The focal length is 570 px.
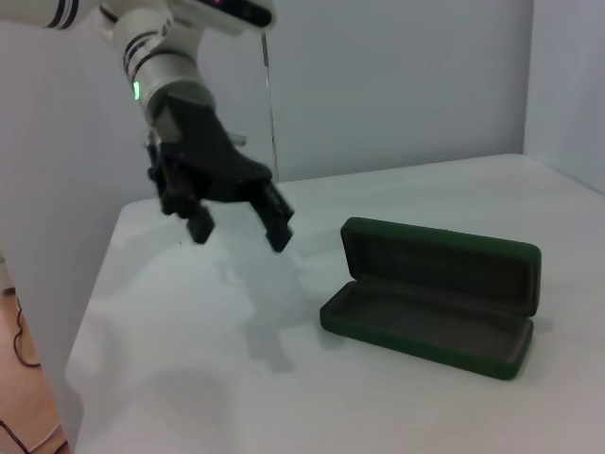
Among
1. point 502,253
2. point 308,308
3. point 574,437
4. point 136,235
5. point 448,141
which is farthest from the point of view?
point 448,141

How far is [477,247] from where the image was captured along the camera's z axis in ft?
1.481

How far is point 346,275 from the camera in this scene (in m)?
0.581

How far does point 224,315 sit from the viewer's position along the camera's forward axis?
527 mm

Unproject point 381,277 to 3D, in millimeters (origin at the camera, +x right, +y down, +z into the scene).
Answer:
(66, 44, 524)

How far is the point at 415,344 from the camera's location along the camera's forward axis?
455mm

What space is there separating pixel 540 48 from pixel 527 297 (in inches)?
17.95

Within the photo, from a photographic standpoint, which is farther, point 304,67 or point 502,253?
point 304,67

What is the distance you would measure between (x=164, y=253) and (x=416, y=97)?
420 mm

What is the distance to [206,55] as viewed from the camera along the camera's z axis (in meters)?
0.746

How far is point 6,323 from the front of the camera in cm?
201.9

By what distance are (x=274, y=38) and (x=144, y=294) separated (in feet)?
1.254

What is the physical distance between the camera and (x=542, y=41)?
76.7 cm

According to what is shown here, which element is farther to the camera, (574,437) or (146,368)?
(146,368)

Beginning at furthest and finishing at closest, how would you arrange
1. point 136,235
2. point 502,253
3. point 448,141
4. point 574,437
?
1. point 448,141
2. point 136,235
3. point 502,253
4. point 574,437

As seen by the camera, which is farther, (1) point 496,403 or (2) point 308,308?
(2) point 308,308

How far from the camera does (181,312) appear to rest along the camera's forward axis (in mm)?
535

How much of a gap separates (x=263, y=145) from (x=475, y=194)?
0.299m

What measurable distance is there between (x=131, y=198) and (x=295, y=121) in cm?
25.6

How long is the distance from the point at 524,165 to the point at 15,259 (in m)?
0.743

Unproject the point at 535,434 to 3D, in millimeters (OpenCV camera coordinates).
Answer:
(150, 136, 382)

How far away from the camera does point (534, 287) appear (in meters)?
0.445

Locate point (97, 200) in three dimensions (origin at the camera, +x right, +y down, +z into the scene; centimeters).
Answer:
(-29.5, -4.1, 80.6)
